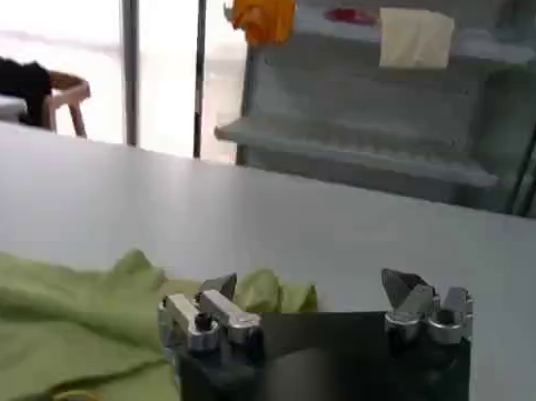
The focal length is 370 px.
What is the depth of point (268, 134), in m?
1.219
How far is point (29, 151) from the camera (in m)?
0.588
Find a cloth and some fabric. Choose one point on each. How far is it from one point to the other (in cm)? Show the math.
Cloth: at (416, 29), depth ~ 101.1 cm
Fabric: at (262, 9), depth ~ 104.5 cm
Difference in the image plane ~ 43.4 cm
Depth difference = 104.5 - 101.1 = 3.4 cm
Total distance = sqrt(difference in the image plane**2 + depth difference**2) = sqrt(43.4**2 + 3.4**2) = 43.5 cm
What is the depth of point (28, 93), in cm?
166.5
